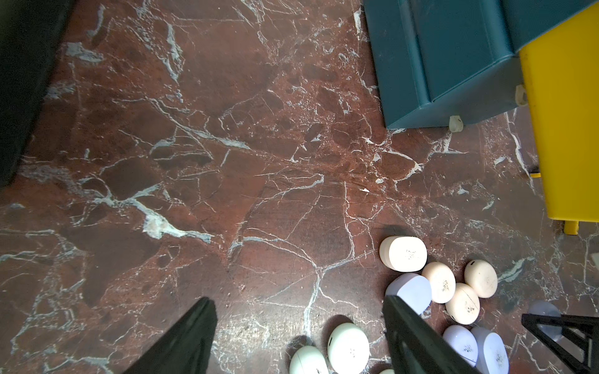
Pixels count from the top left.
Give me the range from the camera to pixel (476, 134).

0.368m

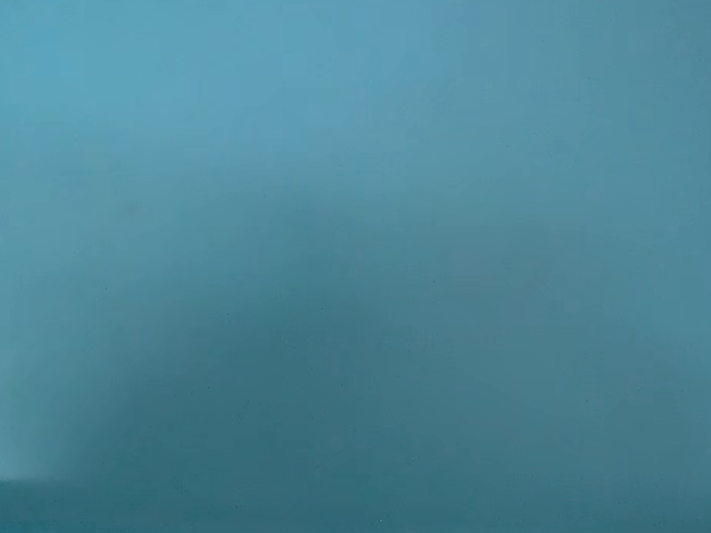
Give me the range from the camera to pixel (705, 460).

0.060m

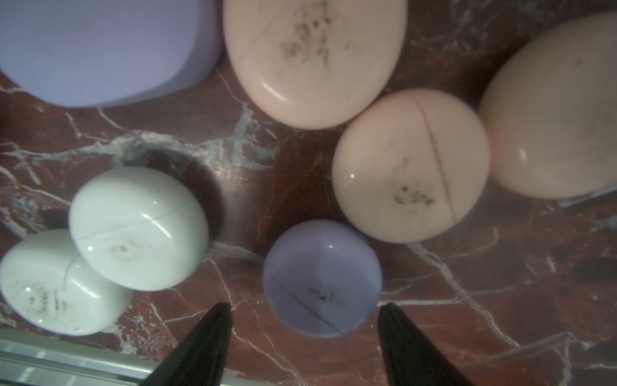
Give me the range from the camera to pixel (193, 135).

0.085m

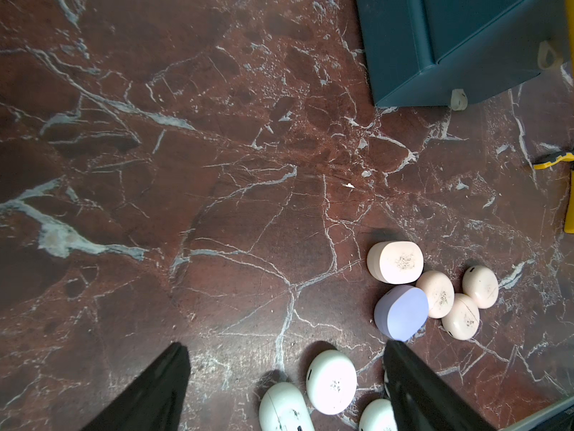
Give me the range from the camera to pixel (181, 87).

0.205m

